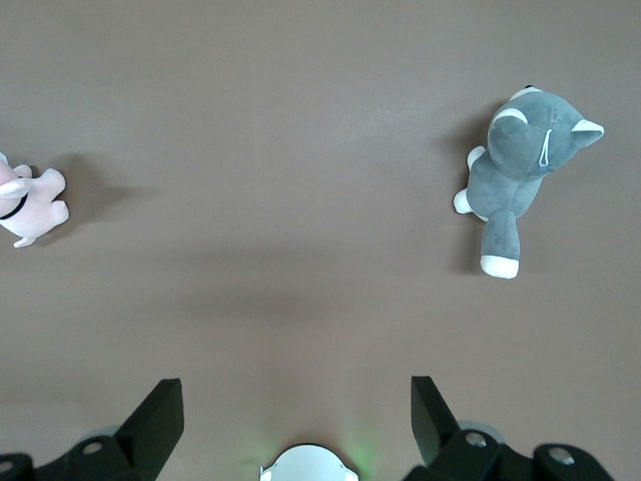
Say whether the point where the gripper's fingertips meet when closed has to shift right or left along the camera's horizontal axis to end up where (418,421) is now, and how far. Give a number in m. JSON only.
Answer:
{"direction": "right", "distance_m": 0.046}

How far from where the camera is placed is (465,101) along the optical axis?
627 millimetres

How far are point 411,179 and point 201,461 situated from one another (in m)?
0.67

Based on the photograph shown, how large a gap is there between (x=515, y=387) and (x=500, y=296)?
0.18 m

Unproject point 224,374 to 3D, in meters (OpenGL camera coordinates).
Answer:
(-0.184, -0.247, -0.724)

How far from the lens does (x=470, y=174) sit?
0.62 meters

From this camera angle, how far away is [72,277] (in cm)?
70.4

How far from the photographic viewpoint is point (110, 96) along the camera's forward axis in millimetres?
648

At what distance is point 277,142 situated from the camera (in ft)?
2.13

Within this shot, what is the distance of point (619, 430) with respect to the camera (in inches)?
28.02

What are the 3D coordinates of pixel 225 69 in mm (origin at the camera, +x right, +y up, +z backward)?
(-160, 283, -634)

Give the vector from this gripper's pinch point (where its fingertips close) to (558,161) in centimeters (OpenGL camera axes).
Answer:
(32.2, 16.6, -34.5)

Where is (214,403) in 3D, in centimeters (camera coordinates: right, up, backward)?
(-20.6, -30.7, -73.5)

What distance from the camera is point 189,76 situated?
0.64 meters

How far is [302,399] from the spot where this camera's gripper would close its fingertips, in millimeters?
610

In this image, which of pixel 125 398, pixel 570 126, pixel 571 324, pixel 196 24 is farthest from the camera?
pixel 125 398

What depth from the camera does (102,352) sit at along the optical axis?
72.6cm

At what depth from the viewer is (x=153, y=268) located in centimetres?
69.5

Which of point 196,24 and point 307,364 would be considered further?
point 307,364

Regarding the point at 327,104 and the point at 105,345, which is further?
the point at 105,345

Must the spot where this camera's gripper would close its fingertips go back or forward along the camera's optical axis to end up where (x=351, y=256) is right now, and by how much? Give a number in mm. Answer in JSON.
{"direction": "forward", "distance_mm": 514}

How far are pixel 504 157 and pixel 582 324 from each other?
1.213 ft

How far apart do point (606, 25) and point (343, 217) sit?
20.01 inches

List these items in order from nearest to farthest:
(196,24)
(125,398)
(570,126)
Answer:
(570,126) < (196,24) < (125,398)

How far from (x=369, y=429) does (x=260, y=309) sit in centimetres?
30.9

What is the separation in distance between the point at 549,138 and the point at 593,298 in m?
0.35

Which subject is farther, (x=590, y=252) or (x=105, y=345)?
(x=105, y=345)
